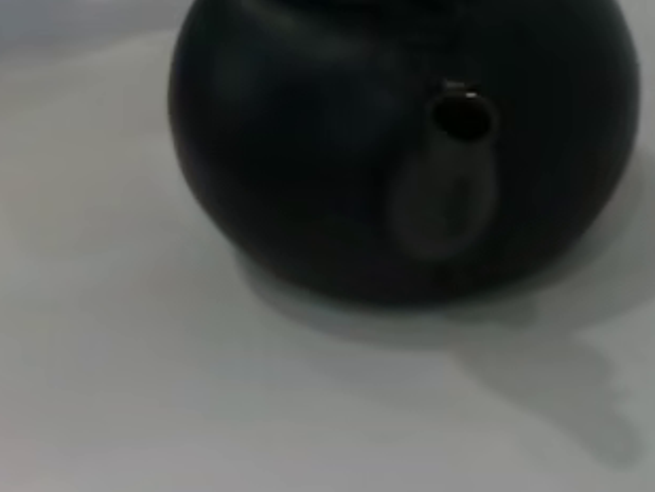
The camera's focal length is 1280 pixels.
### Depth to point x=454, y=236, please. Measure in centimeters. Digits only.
30.2

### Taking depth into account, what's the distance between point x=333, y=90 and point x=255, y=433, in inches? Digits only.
3.4

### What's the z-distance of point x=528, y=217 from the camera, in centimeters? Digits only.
32.4

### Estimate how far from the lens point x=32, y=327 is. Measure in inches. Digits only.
14.7

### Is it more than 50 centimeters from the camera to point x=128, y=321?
No.

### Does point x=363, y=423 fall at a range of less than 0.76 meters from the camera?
Yes.

